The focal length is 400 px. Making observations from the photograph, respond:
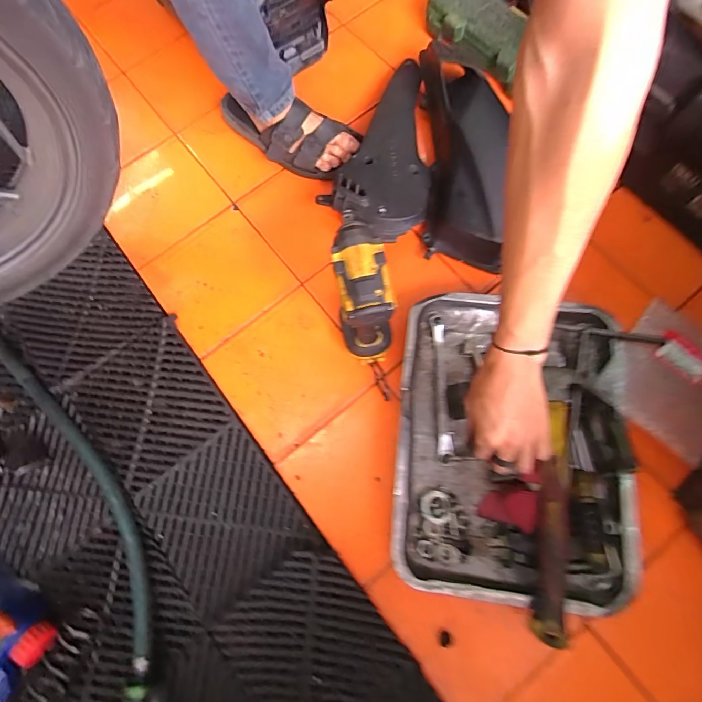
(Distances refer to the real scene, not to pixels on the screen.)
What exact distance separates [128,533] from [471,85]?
2.683ft

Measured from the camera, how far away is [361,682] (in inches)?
18.94

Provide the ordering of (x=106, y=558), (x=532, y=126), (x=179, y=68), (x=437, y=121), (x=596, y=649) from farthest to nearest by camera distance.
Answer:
(x=179, y=68) → (x=437, y=121) → (x=106, y=558) → (x=596, y=649) → (x=532, y=126)

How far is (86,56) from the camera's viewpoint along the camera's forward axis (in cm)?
45.2

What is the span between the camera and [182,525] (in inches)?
22.02

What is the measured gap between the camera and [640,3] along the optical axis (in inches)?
8.56

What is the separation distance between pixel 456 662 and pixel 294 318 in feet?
1.641

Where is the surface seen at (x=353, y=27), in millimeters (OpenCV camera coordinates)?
(5, -661, 823)

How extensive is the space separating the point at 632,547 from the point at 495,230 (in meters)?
0.436

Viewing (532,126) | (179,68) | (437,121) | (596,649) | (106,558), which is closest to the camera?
(532,126)

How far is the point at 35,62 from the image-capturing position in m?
0.403

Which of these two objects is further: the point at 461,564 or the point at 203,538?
the point at 203,538

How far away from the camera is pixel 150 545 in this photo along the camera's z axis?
1.809 ft

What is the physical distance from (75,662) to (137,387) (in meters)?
0.355

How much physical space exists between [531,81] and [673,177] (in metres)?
0.495

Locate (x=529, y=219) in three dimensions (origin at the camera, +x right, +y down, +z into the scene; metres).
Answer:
(0.131, -0.096, 0.296)

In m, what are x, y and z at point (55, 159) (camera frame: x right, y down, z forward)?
(-0.380, -0.246, 0.518)

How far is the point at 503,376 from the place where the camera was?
1.336 ft

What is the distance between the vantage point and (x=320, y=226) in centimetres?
68.0

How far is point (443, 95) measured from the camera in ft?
2.082

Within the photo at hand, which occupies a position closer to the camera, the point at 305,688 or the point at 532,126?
the point at 532,126

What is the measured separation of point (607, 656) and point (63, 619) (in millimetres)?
680

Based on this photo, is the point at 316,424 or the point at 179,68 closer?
the point at 316,424
